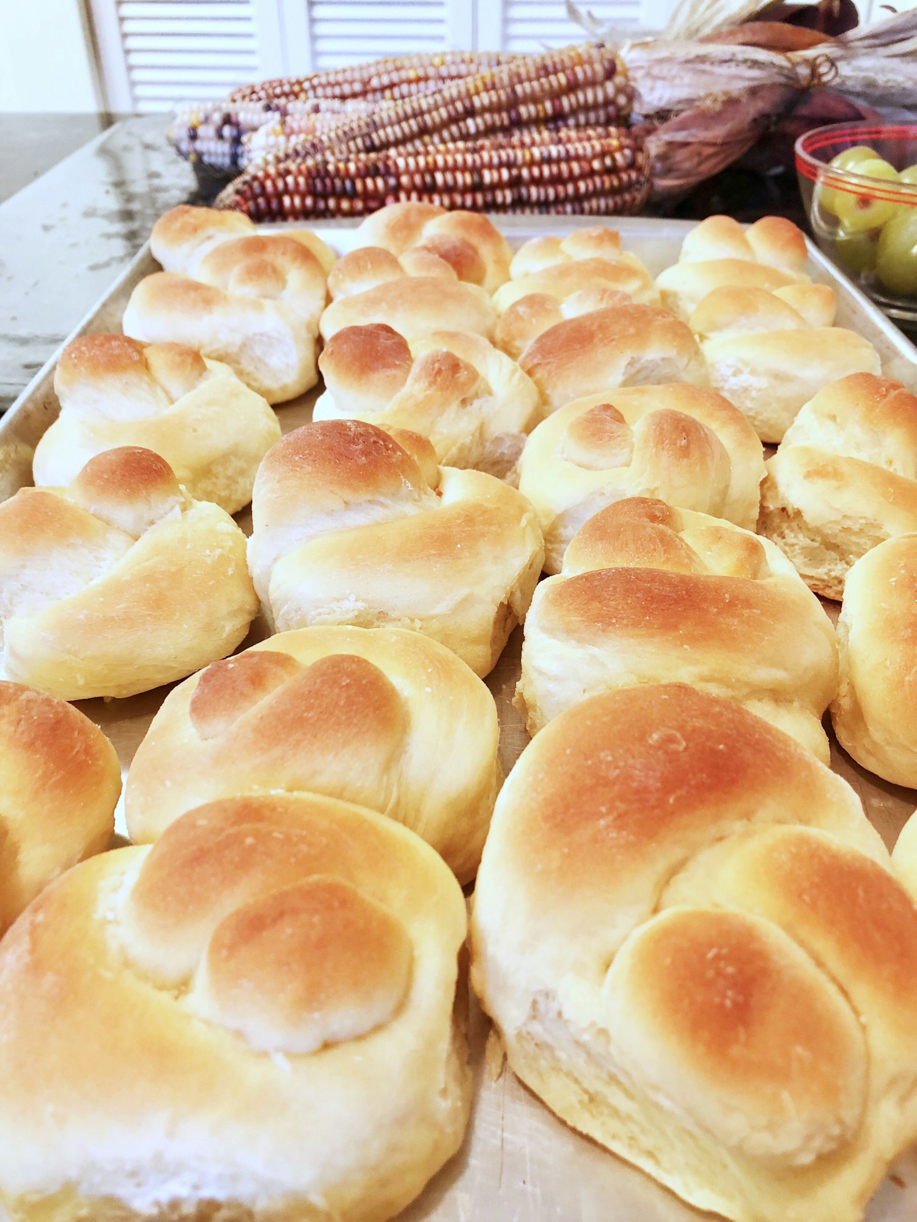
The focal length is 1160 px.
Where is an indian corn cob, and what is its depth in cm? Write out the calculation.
Pixel: (407, 102)
Endpoints: (169, 132), (627, 80)
Size in the image = sqrt((627 - 169)^2 + (132 - 80)^2) = 461 px
Physical size: about 20.5 cm
Depth = focal length * physical size / size in the image = 1160 * 20.5 / 461 = 51.6 cm
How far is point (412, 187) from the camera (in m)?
0.502
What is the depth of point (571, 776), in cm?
25.8
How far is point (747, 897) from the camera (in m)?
0.247
